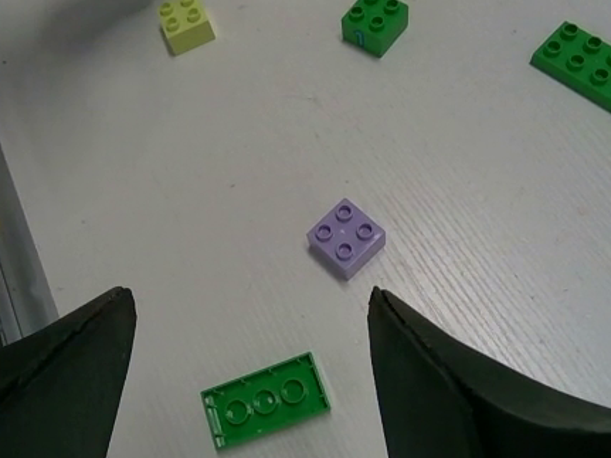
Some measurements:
**Question:** Getting the lavender brick located at (345, 238) to the dark green lego located at (574, 56) means moving it which way on screen, right or left?
**Answer:** right

**Question:** Is the long green lego located at (278, 396) narrow enough to fit between fingers with a 20 mm opening? (Y/N)
**Answer:** N

**Question:** Given the location of the long green lego located at (278, 396), what camera-frame translation (left/right, up/down, forward/back) would bring the dark green lego located at (574, 56) to it?
**Answer:** 178 mm to the left / 194 mm down / 32 mm back

**Question:** In this photo, which way must the lavender brick located at (345, 238) travel vertically to reach the dark green lego located at (574, 56): up or down?
**Answer:** up

**Question:** Is the lavender brick located at (345, 238) narrow enough to fit between fingers that open to 81 mm? (Y/N)
**Answer:** Y

